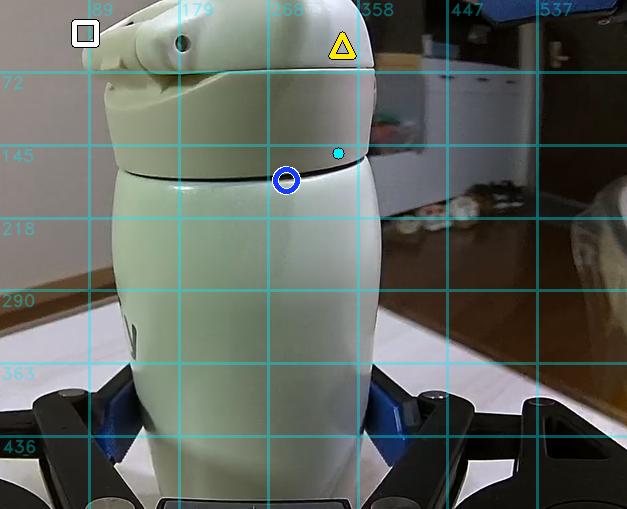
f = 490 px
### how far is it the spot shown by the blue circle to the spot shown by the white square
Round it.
56 inches.

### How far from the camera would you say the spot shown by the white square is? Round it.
48 inches.

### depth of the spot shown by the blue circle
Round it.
4 inches.

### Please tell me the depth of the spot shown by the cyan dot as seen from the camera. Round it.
4 inches.

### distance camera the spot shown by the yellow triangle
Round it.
4 inches.

